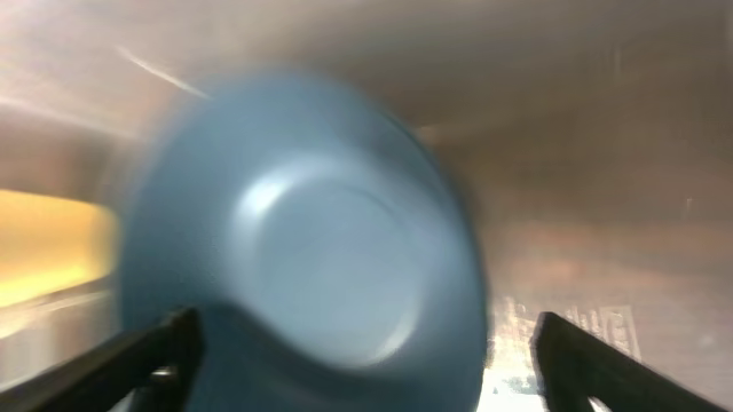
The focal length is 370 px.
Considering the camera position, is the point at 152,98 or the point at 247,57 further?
the point at 152,98

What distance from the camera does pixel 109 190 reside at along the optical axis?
0.953 feet

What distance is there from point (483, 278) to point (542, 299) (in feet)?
0.085

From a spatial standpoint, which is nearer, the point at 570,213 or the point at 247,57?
the point at 570,213

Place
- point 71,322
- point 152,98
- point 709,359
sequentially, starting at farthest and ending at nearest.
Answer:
point 71,322 → point 152,98 → point 709,359

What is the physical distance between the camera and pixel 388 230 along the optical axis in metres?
0.182

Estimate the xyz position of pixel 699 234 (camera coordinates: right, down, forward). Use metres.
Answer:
(0.131, 0.012, 0.143)

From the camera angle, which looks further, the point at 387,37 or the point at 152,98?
the point at 152,98

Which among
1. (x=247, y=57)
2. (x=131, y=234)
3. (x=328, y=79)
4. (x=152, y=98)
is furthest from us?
(x=152, y=98)

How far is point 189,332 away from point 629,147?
0.571ft

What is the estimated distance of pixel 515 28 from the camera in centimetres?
17.2

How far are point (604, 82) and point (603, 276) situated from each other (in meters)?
0.082

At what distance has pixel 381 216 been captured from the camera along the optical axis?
18.3 centimetres

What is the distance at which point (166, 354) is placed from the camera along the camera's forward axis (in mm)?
81

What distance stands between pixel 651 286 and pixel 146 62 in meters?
0.334

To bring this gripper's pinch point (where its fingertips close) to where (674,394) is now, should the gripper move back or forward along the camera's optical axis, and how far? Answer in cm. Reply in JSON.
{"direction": "back", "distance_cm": 3.7}

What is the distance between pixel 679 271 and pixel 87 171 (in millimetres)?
389

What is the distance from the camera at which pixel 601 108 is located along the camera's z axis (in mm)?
157

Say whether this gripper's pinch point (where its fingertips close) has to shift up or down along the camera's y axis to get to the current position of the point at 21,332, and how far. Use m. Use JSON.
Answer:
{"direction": "down", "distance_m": 0.080}

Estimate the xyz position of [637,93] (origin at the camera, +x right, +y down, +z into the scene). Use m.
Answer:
(0.113, -0.046, 0.152)

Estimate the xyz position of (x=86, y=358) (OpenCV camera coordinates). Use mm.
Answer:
(-48, 27, 64)

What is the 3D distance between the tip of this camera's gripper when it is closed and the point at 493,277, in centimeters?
9.7

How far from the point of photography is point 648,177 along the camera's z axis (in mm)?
150

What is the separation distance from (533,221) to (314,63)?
146 mm

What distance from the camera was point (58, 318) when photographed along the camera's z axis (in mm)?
313

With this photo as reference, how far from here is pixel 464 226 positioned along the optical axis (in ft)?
0.576

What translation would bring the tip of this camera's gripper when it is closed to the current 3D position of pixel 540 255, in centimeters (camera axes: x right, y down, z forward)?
(7.9, -1.2, 6.9)
